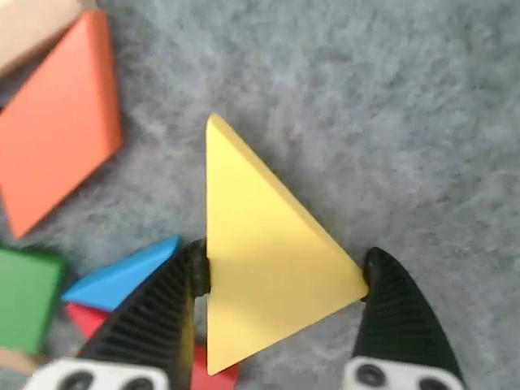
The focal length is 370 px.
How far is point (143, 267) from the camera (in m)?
0.117
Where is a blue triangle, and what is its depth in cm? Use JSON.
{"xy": [103, 288], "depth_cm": 12.1}
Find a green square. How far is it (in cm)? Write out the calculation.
Pixel: (31, 272)
Opposite edges: (27, 352), (33, 249)
Size in pixels = sqrt((33 - 27)^2 + (352 - 249)^2) = 103 px
Actual size: about 3.6 cm
Distance = focal length * actual size / size in pixels = 370 * 3.6 / 103 = 12.9 cm
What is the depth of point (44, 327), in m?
0.125
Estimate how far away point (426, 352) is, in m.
0.080
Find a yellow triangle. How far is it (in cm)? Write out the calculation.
Pixel: (282, 275)
Opposite edges: (207, 244), (337, 243)
Size in pixels = sqrt((337 - 207)^2 + (244 - 243)^2) = 130 px
Actual size: about 3.8 cm
Distance = focal length * actual size / size in pixels = 370 * 3.8 / 130 = 10.8 cm
